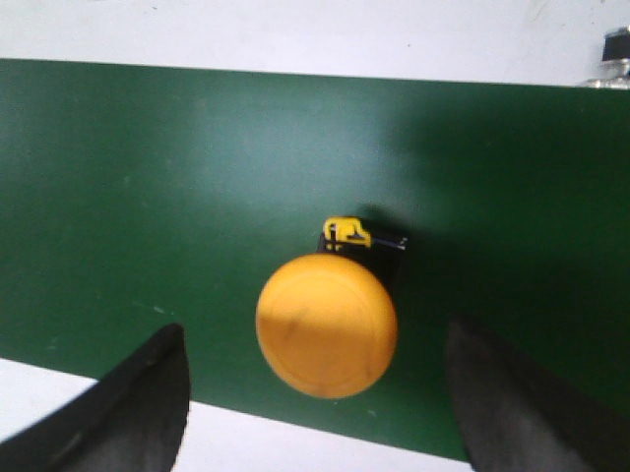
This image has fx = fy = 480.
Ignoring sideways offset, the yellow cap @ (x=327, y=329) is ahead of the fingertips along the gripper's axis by 12 mm.
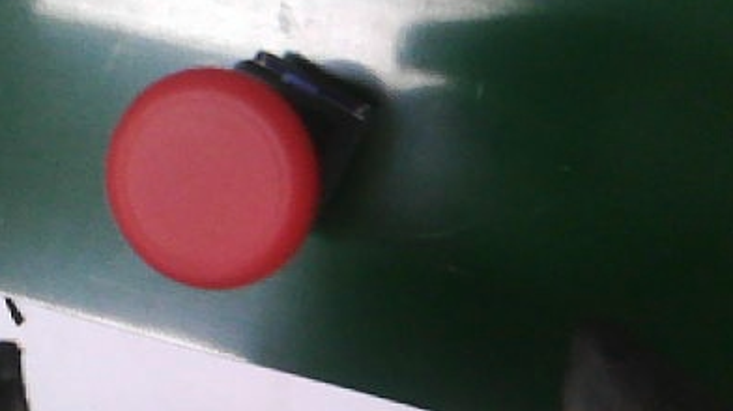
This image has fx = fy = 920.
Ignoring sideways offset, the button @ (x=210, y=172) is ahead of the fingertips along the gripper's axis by 53 mm.
